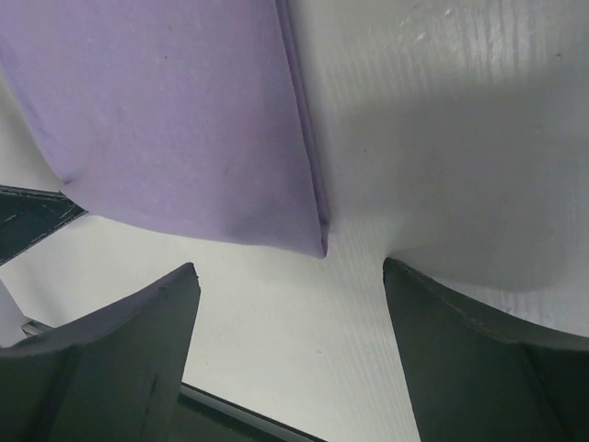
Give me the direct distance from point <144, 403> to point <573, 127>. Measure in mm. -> 137 millimetres
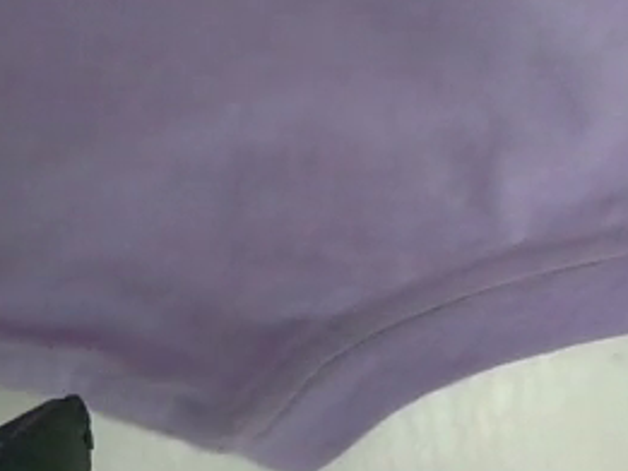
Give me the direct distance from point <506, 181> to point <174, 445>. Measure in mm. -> 88 millimetres
